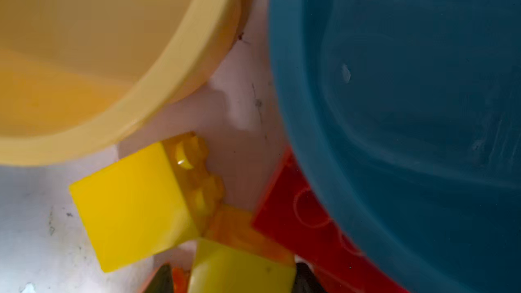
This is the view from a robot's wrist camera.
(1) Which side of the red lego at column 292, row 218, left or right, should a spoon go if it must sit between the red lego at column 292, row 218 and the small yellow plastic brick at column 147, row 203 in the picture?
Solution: left
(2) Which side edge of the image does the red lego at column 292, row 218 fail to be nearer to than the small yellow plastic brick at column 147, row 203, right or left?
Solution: left
